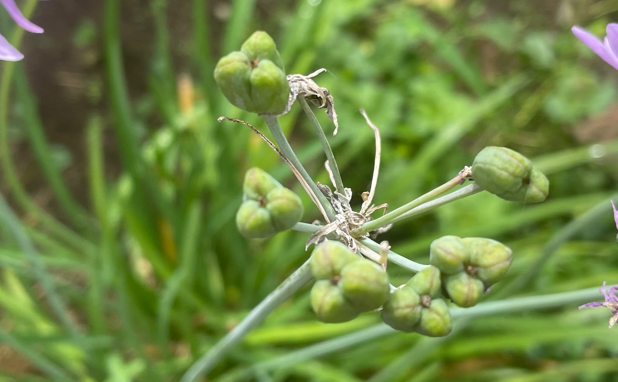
> Estimate how far from the lens the flower stalk at (250, 322) is. In cm, please. Return JSON.
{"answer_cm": 5.9}
